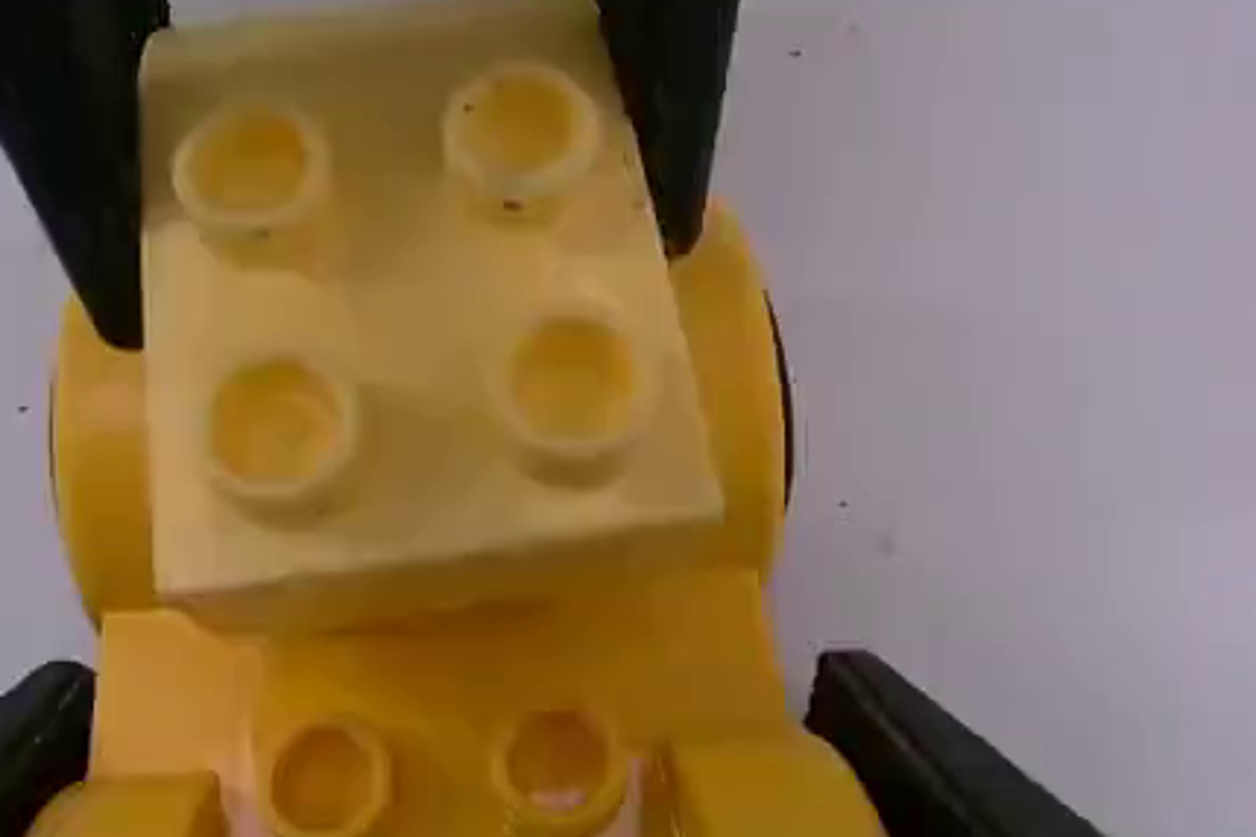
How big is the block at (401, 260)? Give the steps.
Real size ≈ 4.3 cm
Edge pixels: (369, 9), (446, 607)
Apparent size = √((446 − 369)² + (607 − 9)²) = 603 px
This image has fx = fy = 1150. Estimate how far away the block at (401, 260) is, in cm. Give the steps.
Depth = focal length × real size / apparent size = 1150 × 4.3 / 603 = 8.2 cm
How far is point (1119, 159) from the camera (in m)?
0.133
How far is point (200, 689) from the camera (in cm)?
8.6
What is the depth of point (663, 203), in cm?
8.2
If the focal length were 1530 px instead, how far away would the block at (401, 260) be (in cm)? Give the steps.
Depth = focal length × real size / apparent size = 1530 × 4.3 / 603 = 10.9 cm
